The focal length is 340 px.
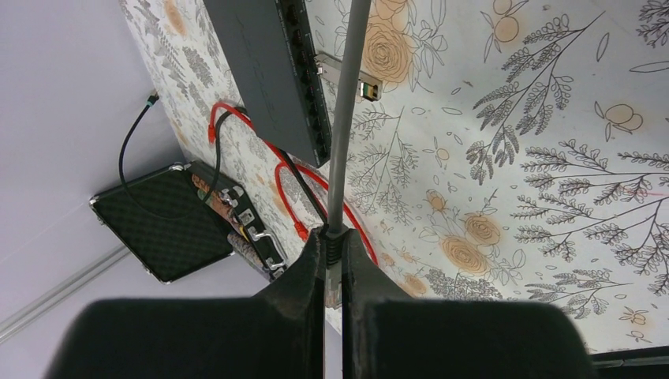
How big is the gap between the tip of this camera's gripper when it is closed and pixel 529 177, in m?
0.121

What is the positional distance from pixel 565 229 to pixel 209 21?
0.362m

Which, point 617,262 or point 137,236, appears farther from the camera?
point 137,236

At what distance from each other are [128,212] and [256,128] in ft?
1.838

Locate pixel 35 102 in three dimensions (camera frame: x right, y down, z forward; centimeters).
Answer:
(-47.4, -14.3, 53.0)

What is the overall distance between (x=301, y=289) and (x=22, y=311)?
1.049 m

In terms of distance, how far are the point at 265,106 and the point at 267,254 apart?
0.460 m

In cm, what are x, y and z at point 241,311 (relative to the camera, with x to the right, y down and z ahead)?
(-0.9, 1.2, 3.4)

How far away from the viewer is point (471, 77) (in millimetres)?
181

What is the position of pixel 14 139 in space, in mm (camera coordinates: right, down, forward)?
(-518, -87, 541)

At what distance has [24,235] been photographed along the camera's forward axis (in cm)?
67.0

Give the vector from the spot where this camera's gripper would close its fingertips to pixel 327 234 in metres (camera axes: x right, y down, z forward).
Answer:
(-0.003, -0.002, -0.016)

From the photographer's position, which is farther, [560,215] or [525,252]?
[525,252]

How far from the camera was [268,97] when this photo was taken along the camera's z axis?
29.9cm

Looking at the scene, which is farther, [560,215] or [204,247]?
[204,247]

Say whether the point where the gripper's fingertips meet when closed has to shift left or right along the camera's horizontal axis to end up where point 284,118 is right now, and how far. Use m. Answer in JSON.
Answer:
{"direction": "left", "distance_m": 0.046}

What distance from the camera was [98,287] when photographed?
0.871 metres

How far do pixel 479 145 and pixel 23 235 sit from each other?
33.48 inches

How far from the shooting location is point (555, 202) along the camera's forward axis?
190 millimetres

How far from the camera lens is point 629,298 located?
0.631 feet

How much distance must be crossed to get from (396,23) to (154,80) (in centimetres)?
58.6

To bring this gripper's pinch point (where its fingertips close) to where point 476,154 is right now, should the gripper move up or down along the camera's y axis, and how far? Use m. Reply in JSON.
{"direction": "up", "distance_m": 0.042}

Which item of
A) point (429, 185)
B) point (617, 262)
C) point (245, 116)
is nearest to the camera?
point (617, 262)

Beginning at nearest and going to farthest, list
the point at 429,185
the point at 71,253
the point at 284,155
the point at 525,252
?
the point at 525,252 < the point at 429,185 < the point at 284,155 < the point at 71,253

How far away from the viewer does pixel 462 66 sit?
0.181 meters

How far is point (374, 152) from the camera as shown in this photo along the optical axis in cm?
28.3

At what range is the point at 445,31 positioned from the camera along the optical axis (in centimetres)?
17.6
